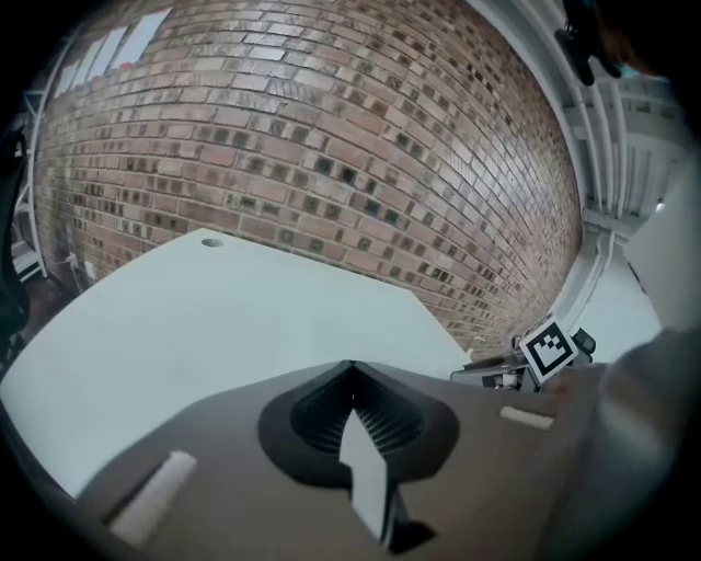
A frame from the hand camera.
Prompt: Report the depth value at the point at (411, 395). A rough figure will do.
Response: 0.06 m

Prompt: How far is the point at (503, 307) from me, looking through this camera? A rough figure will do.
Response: 0.99 m

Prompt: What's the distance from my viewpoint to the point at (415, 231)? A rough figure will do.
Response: 0.58 m

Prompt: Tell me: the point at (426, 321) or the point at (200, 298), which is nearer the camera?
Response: the point at (200, 298)

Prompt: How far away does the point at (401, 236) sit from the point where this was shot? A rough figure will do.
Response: 0.57 m

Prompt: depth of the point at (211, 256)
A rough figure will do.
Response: 0.31 m

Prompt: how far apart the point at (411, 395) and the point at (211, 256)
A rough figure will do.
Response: 0.44 m

